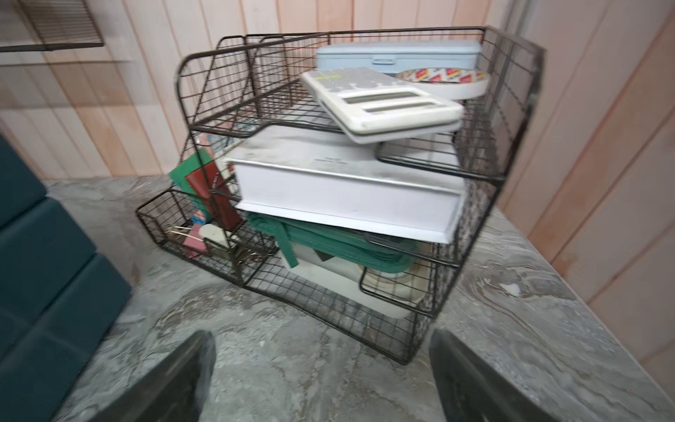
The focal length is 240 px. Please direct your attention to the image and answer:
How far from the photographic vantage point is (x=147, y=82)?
1.698ft

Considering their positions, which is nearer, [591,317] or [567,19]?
[591,317]

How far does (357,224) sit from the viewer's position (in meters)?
0.18

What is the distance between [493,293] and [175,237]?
0.46 meters

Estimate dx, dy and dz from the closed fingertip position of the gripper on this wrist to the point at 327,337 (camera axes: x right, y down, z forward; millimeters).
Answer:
(4, 87, 175)

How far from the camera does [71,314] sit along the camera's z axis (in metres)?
0.25

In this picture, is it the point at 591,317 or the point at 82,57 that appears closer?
the point at 591,317

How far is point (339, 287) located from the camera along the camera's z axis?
10.81 inches

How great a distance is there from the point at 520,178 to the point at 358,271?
15.90 inches

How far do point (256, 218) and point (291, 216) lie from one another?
91 millimetres

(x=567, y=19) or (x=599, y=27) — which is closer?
(x=599, y=27)

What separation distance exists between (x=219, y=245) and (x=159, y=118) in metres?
0.42

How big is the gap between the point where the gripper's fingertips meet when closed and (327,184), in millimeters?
103

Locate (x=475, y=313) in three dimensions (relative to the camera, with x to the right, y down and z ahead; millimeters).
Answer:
(182, 117, 281)

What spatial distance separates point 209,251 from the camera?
0.35m

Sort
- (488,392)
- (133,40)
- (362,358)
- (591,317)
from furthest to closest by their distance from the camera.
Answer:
(133,40), (591,317), (362,358), (488,392)

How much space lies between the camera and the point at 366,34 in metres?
0.44

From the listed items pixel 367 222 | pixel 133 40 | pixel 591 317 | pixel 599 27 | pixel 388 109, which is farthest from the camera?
pixel 133 40

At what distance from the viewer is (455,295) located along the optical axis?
30.1 centimetres

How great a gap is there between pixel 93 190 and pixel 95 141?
133mm

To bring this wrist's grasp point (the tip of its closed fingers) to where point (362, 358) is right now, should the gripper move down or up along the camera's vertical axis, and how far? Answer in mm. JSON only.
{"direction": "down", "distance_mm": 99}

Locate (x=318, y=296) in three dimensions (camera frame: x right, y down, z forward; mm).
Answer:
(-8, 108, 308)

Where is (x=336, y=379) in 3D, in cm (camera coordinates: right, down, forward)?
(1.3, 16.2, 23.8)

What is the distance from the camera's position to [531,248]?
14.03 inches

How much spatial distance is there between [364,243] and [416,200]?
0.07m

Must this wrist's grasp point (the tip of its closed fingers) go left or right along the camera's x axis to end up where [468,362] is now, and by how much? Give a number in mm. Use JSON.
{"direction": "right", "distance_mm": 45}

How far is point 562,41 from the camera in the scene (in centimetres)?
36.3
